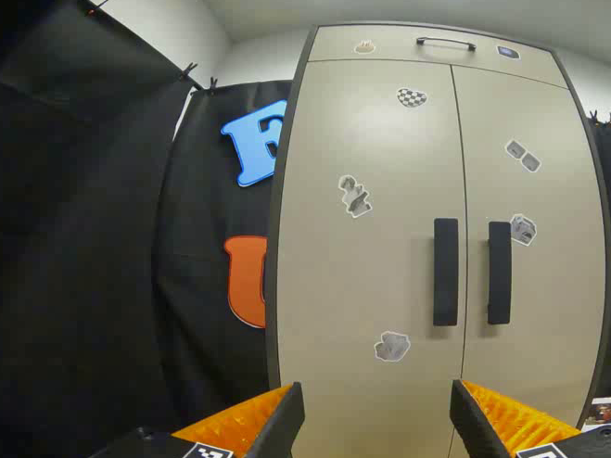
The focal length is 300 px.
the shoe cabinet @ (435, 263) range from camera: 308 millimeters
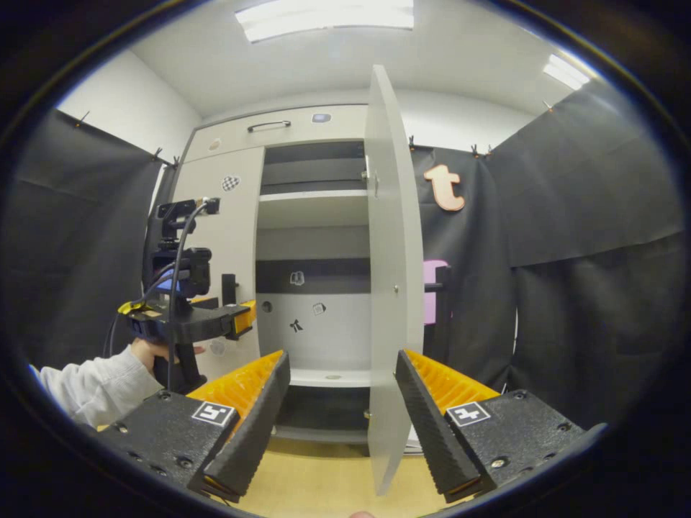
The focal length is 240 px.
the bar handle @ (271, 124) range from camera: 483 millimeters
